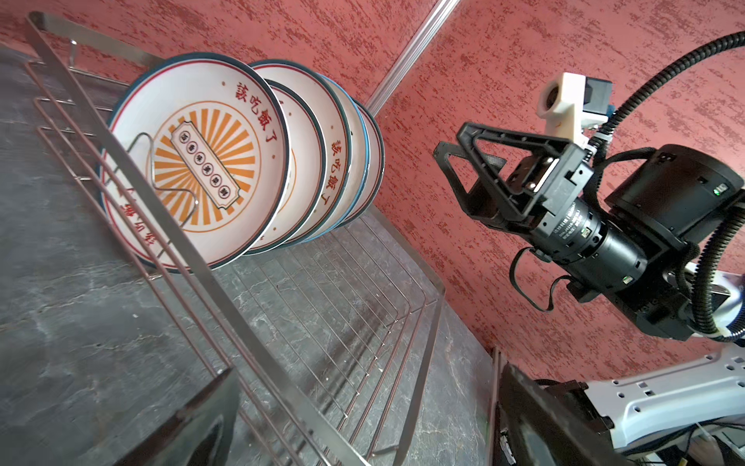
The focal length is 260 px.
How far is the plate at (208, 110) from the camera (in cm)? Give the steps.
True span ≈ 16.9 cm
Edge pixels: (159, 66), (271, 220)
Span in pixels = sqrt((271 - 159)^2 + (220 - 66)^2) = 190 px
Distance = focal length * true span / span in pixels = 260 * 16.9 / 190 = 23.1 cm
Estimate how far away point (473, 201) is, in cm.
28.7
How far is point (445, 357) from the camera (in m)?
0.500
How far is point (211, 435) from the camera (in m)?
0.080
